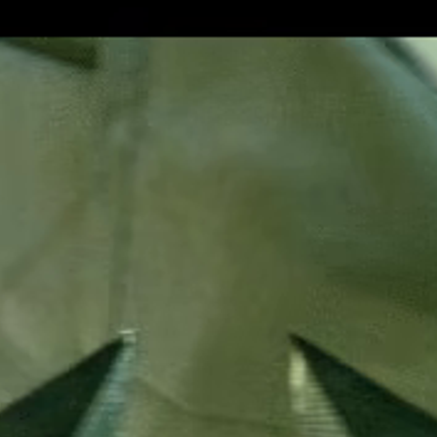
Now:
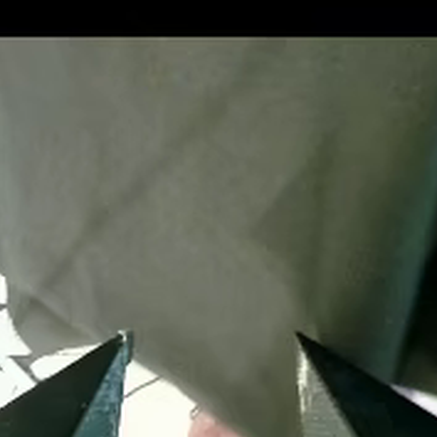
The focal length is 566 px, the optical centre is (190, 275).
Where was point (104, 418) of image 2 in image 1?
on the gripper
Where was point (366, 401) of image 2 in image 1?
on the gripper
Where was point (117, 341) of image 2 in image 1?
on the gripper
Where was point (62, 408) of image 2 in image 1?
on the gripper
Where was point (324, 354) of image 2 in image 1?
on the gripper
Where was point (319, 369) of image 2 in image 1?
on the gripper
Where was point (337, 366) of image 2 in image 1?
on the gripper
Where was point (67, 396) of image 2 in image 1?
on the gripper
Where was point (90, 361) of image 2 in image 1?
on the gripper
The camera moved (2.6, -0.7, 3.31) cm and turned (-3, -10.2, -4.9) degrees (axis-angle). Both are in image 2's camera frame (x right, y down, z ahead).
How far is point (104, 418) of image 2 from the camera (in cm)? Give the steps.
In image 1: it moves with the camera, so can't triangulate
Depth ≈ 14.0 cm
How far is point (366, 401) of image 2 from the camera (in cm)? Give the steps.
In image 1: it moves with the camera, so can't triangulate
Depth ≈ 12.1 cm
